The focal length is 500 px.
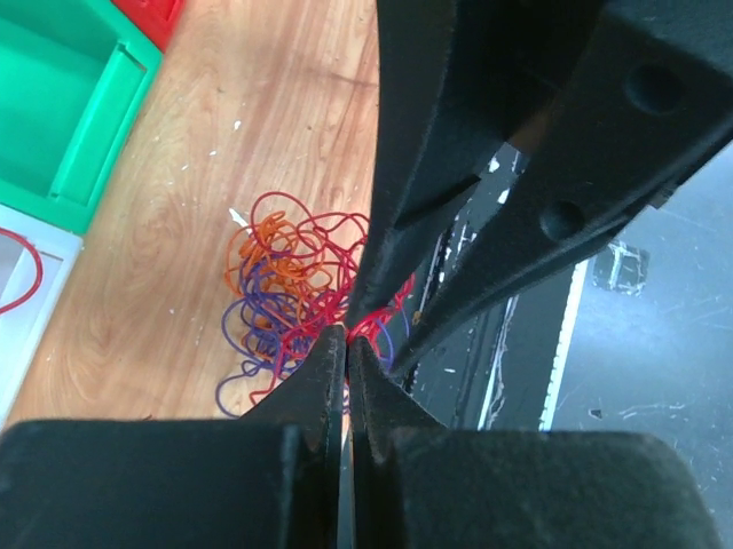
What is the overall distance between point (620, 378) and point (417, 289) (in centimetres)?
20.0

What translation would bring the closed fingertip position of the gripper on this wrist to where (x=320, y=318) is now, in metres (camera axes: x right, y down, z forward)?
(-0.026, 0.010, 0.192)

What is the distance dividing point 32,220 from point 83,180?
0.035 meters

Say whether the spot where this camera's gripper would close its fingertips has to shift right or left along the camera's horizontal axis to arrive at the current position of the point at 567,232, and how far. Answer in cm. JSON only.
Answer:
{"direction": "right", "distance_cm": 4.5}

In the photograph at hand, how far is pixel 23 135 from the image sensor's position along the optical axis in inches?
11.45

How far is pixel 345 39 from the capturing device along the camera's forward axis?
366 mm

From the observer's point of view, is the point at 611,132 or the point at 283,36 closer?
the point at 611,132

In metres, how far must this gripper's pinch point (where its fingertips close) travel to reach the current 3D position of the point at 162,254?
0.213

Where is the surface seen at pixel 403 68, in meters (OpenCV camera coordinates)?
(0.007, -0.041, 0.099)

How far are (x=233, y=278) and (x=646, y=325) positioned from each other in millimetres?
358

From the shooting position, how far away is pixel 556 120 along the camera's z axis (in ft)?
0.270

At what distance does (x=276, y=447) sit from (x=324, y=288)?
313 mm

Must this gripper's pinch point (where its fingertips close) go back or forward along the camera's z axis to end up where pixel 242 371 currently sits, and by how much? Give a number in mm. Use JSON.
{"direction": "forward", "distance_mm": 180}

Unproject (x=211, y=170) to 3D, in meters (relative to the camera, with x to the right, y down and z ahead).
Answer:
(-0.105, -0.070, 0.329)

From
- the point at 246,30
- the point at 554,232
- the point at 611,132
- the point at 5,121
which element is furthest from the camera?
the point at 246,30

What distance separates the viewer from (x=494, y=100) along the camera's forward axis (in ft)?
0.392

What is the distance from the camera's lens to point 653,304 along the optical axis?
447mm

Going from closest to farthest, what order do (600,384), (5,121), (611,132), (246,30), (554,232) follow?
(611,132), (554,232), (5,121), (246,30), (600,384)

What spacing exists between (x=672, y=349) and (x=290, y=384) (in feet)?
1.506

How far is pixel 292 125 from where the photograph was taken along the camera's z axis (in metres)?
0.349

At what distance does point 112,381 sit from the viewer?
0.302 meters

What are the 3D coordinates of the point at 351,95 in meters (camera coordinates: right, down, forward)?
(-0.012, -0.132, 0.365)

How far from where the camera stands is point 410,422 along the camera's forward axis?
0.265ft

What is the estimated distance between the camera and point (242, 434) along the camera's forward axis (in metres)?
0.034

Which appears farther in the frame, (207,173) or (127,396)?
(207,173)

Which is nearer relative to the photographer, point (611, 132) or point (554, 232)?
point (611, 132)

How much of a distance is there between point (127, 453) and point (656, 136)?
0.248ft
